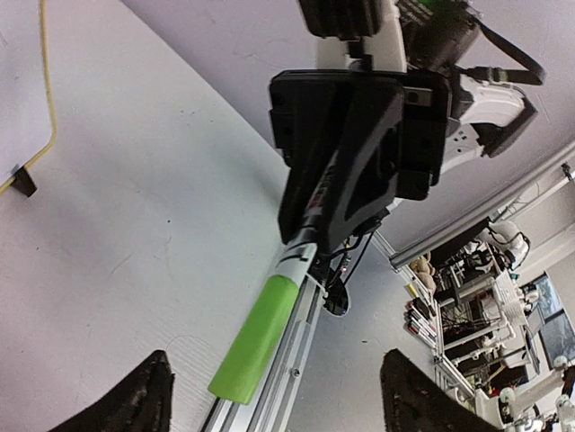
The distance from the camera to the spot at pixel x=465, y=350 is 73.4 in.
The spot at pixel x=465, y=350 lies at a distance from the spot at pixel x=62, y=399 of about 98.1 in.
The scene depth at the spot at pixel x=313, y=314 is 17.5 in.
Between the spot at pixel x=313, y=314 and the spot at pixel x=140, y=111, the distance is 16.5 in.
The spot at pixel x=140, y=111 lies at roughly 17.4 in from the camera.
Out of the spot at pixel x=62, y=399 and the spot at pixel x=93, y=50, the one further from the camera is the spot at pixel x=93, y=50.
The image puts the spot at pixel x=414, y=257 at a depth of 29.1 in.
